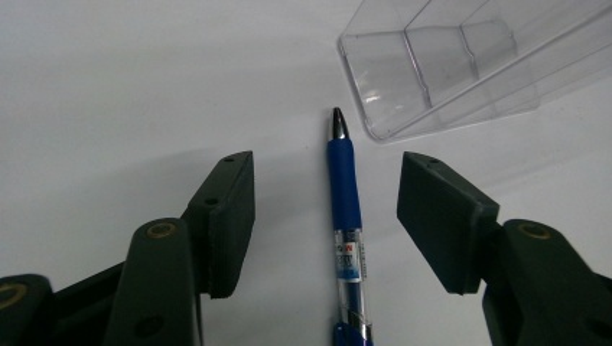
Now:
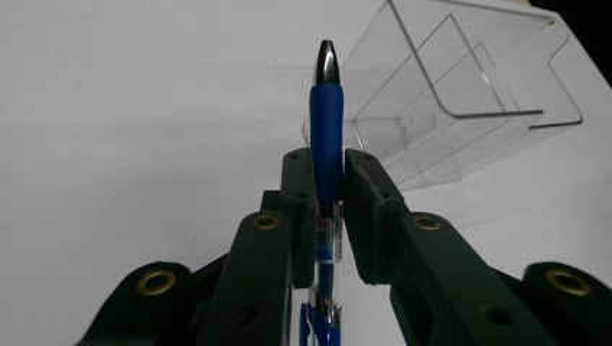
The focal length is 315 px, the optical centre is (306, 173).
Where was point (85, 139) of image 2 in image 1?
[53, 62]
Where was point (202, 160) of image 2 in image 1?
[210, 88]
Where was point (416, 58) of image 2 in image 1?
out of view
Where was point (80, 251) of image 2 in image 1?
[63, 210]
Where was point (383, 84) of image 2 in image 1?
out of view
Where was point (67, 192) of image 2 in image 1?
[37, 134]
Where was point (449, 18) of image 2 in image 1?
out of view
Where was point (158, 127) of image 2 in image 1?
[148, 45]
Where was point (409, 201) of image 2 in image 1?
[473, 135]
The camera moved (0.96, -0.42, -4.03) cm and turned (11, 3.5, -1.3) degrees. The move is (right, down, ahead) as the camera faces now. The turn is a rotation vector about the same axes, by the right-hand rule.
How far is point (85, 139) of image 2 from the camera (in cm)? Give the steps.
Same point in image 1: (53, 62)
Lens distortion: small
With the camera's turn undone = (53, 62) rotated by (-11, -3.5, 1.3) degrees = (36, 117)
Shift in x = 36 − 85 = -49 px
Pixels from centre = 36 − 306 = -270 px
Depth = (focal length × move right − pixels from centre × move ahead) / shift = (315 × 0.96 − (-270) × (-4.03)) / (-49) = (302.4 − 1088.1) / (-49) = -785.7 / (-49) = 16.0 cm
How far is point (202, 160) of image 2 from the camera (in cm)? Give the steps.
Same point in image 1: (210, 88)
Lens distortion: small
With the camera's turn undone = (210, 88) rotated by (-11, -3.5, 1.3) degrees = (193, 147)
Shift in y = 147 − 160 = -13 px
Pixels from centre = 147 − 173 = -26 px
Depth = (focal length × move down − pixels from centre × move ahead) / shift = (315 × (-0.42) − (-26) × (-4.03)) / (-13) = (-132.3 − 104.78) / (-13) = -237.08 / (-13) = 18.2 cm
